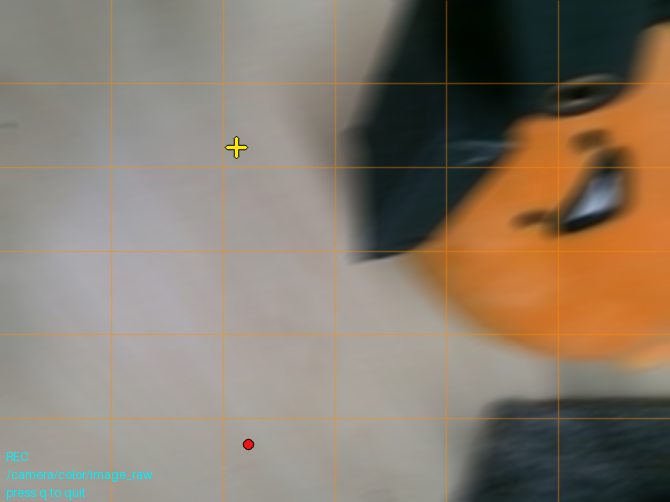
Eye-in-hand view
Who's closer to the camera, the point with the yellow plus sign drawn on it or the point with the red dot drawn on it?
the point with the yellow plus sign drawn on it
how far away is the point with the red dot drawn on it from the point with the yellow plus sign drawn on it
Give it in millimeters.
approximately 206 mm
